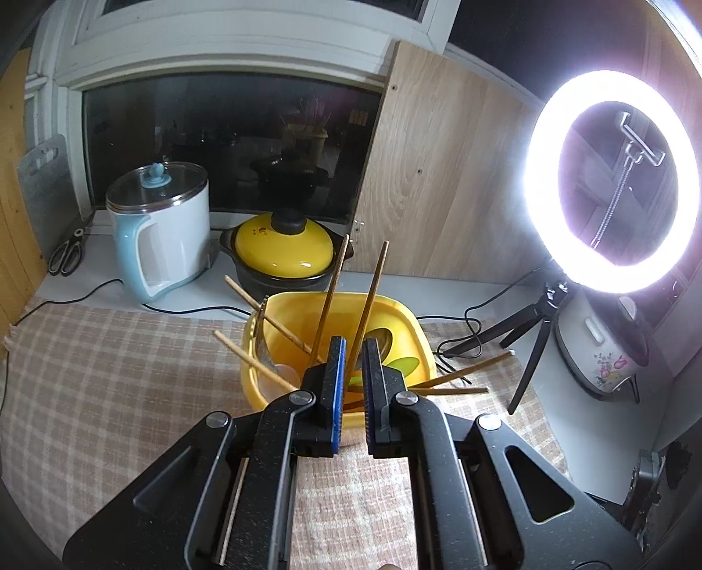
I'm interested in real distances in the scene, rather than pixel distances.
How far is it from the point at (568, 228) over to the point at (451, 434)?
Just about 10.9 inches.

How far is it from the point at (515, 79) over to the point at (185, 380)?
Just about 30.5 inches.

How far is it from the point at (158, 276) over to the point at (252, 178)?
Just about 10.3 inches.

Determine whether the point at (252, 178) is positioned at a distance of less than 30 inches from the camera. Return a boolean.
true

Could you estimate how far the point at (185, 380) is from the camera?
Approximately 10.2 inches.

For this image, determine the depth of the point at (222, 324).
It's roughly 13.2 inches from the lens.

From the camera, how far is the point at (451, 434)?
I'd estimate 2.6 inches.

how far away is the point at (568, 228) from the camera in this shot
8.7 inches.

